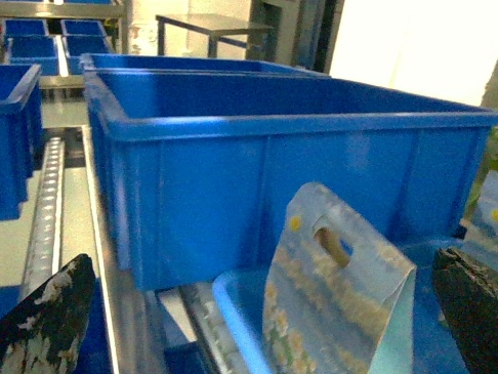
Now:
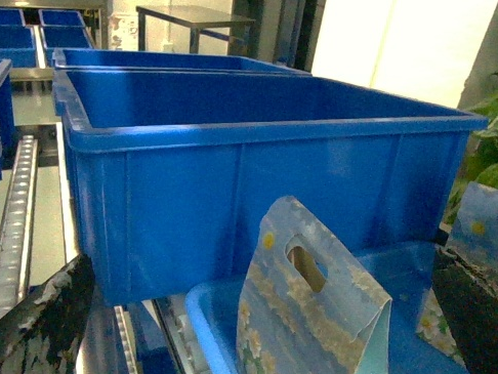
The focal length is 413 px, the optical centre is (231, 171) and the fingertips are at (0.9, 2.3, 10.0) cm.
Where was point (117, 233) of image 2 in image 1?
[149, 219]
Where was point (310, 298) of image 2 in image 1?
[336, 274]
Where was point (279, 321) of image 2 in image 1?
[305, 299]
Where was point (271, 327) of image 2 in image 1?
[297, 306]
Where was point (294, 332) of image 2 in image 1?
[320, 308]
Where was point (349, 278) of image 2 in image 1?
[374, 252]
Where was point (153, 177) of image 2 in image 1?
[184, 166]
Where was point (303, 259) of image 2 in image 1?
[328, 240]
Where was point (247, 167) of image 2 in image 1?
[272, 159]
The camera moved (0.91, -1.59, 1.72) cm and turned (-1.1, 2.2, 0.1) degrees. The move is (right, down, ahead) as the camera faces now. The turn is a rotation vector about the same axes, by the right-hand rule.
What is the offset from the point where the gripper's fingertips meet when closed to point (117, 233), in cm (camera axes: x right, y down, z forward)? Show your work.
In image 1: (149, 219)
Lens distortion: small
With the camera's turn undone = (149, 219) rotated by (1.1, -2.2, -0.1) degrees = (133, 212)
Shift in y = 212 - 233 = -21 px
Pixels from centre = 212 - 171 = 41 px
Depth = (focal length · move down - pixels from centre · move ahead) / shift = (413 · (-1.59) - 41 · 1.72) / (-21) = (-656.67 - 70.52) / (-21) = -727.19 / (-21) = 34.6 cm
Right of the camera = (x - centre x) · depth / focal length = (117 - 231) · 34.6 / 413 = -9.6 cm
Down from the camera = (y - centre y) · depth / focal length = (233 - 171) · 34.6 / 413 = 5.2 cm
From the fingertips = (right, down, depth) - fingertips = (-9.6, 5.2, 34.6) - (0.9, 2.3, 10.0) = (-10.5, 2.9, 24.6) cm
Would the fingertips close on that exact spot? no
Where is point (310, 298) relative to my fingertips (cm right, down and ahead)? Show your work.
In image 1: (336, 274)
Lens distortion: small
With the camera's turn undone = (336, 274) rotated by (1.1, -2.2, -0.1) degrees = (319, 265)
Shift in y = 265 - 298 = -33 px
Pixels from centre = 265 - 171 = 94 px
Depth = (focal length · move down - pixels from centre · move ahead) / shift = (413 · (-1.59) - 94 · 1.72) / (-33) = (-656.67 - 161.68) / (-33) = -818.35 / (-33) = 24.8 cm
Right of the camera = (x - centre x) · depth / focal length = (310 - 231) · 24.8 / 413 = 4.7 cm
Down from the camera = (y - centre y) · depth / focal length = (298 - 171) · 24.8 / 413 = 7.6 cm
From the fingertips = (right, down, depth) - fingertips = (4.7, 7.6, 24.8) - (0.9, 2.3, 10.0) = (3.8, 5.3, 14.8) cm
Would the fingertips close on that exact spot? no
